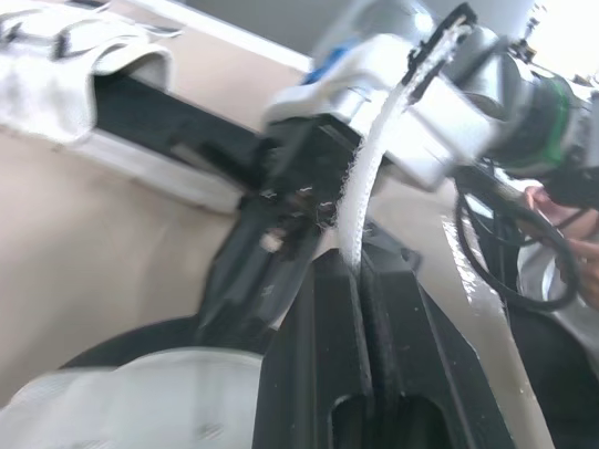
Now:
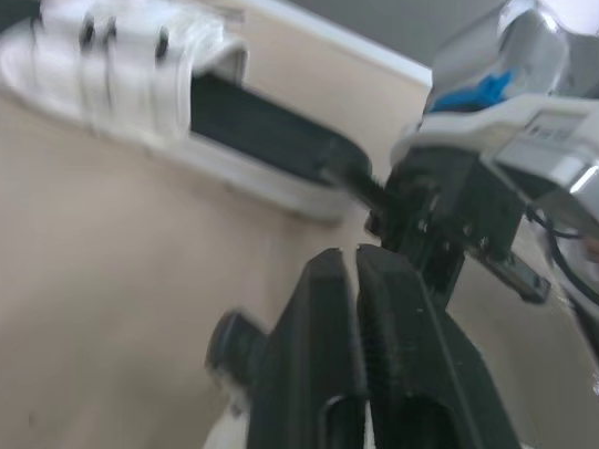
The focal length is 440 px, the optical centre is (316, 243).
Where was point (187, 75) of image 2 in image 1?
[89, 71]
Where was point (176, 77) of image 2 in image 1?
[78, 73]
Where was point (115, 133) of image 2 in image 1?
[24, 129]
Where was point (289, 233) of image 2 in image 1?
[194, 227]
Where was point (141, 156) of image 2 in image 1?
[52, 153]
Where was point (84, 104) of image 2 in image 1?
out of view
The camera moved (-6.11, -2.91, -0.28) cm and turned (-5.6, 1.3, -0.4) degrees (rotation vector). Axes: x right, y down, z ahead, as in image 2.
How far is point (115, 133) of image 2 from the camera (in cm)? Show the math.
Same point in image 1: (24, 129)
Lens distortion: small
Corrected for the turn = (24, 129) rotated by (5.6, -1.3, 0.4) degrees = (1, 77)
Parallax in x = 1 - 115 = -114 px
Pixels from centre = 1 - 316 = -315 px
Depth = (focal length * move right - pixels from centre * move ahead) / parallax = (440 * (-6.11) - (-315) * (-0.28)) / (-114) = (-2688.4 - 88.2) / (-114) = -2776.6 / (-114) = 24.4 cm
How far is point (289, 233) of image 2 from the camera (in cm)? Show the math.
Same point in image 1: (194, 227)
Lens distortion: small
Corrected for the turn = (194, 227) rotated by (5.6, -1.3, 0.4) degrees = (182, 182)
Parallax in x = 182 - 289 = -107 px
Pixels from centre = 182 - 316 = -134 px
Depth = (focal length * move right - pixels from centre * move ahead) / parallax = (440 * (-6.11) - (-134) * (-0.28)) / (-107) = (-2688.4 - 37.52) / (-107) = -2725.92 / (-107) = 25.5 cm
